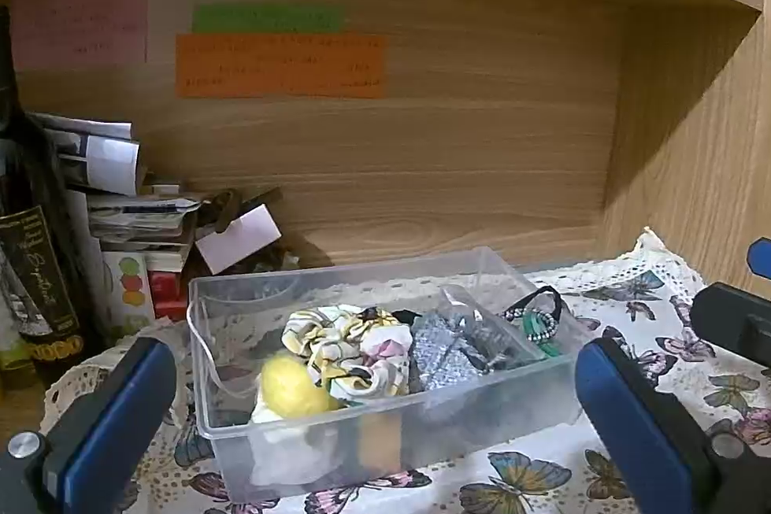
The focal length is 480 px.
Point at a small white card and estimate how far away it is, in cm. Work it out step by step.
Position in the image: (239, 240)
Endpoints: (204, 258), (273, 220)
Size in pixels = √((273 - 204)² + (258 - 220)²) = 79 px
Actual size ≈ 7.1 cm
Depth = focal length · actual size / size in pixels = 480 · 7.1 / 79 = 43.1 cm
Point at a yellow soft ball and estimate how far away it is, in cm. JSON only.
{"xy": [290, 386], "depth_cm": 24.7}
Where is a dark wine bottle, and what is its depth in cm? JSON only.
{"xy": [15, 240], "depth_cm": 24.4}
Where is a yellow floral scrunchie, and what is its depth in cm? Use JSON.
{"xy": [346, 346], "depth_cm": 25.5}
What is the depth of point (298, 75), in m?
0.46
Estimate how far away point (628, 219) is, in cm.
56.4
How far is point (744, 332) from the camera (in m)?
0.11
